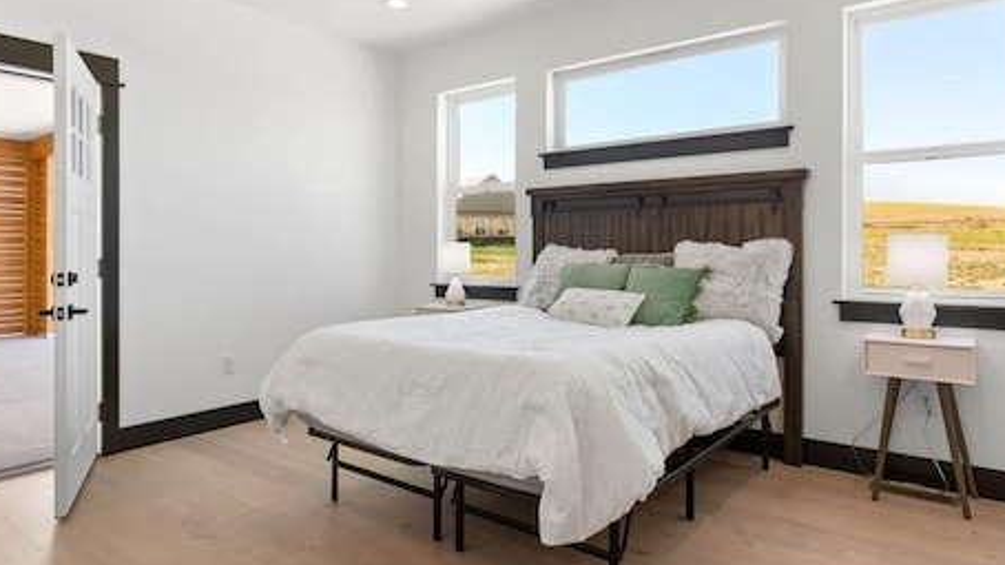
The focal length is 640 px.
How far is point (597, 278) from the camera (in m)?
3.614
